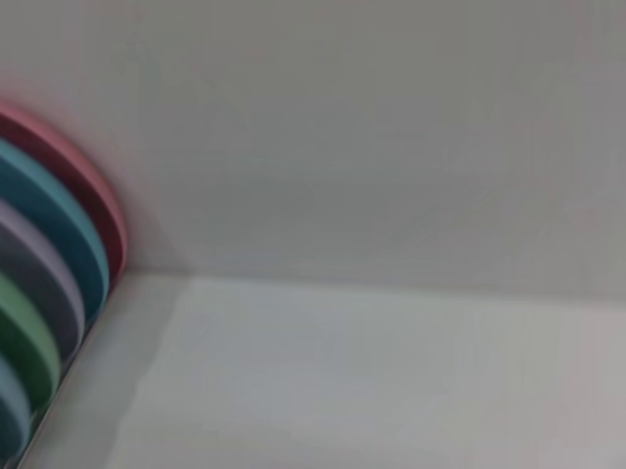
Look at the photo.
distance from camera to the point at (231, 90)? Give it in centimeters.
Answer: Maybe 33.1 cm.
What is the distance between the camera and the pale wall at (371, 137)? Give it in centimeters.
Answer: About 34.2 cm from the camera.
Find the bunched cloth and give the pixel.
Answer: This photo doesn't show any bunched cloth.
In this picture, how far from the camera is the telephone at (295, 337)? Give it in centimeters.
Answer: I don't see any telephone in this image.
